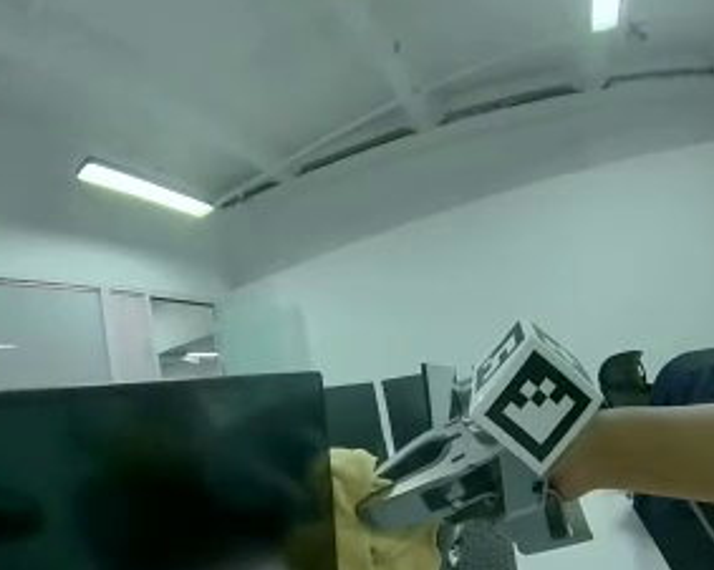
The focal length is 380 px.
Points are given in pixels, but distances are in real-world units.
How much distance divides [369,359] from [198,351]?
1656 mm

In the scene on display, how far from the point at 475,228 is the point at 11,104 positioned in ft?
12.25

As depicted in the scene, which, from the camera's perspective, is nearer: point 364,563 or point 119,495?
point 119,495

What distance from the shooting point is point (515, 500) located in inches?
9.63

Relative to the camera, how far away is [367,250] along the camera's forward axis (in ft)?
12.34

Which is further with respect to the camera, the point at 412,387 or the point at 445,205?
the point at 445,205

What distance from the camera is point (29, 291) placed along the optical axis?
6.816ft

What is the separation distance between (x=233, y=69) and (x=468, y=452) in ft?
10.49

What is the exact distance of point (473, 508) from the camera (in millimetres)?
289

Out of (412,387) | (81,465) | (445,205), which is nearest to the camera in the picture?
(81,465)

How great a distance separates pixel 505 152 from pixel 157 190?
2867 mm

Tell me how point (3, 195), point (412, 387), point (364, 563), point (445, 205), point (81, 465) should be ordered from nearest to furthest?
point (81, 465) < point (364, 563) < point (412, 387) < point (3, 195) < point (445, 205)

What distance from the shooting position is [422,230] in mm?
3630

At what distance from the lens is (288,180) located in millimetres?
4238

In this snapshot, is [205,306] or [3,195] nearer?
[3,195]

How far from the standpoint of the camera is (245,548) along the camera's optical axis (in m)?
0.19

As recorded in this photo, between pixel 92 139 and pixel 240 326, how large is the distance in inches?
91.82

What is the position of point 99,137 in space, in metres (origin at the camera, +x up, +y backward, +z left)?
(1.403, -2.796, 2.008)

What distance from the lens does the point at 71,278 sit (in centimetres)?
244.1

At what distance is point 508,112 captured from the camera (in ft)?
11.59

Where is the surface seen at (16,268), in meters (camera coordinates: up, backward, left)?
(0.292, -2.035, 2.310)

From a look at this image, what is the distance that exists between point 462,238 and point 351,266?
1.01m

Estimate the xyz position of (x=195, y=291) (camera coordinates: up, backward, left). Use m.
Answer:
(-0.005, -3.721, 1.613)
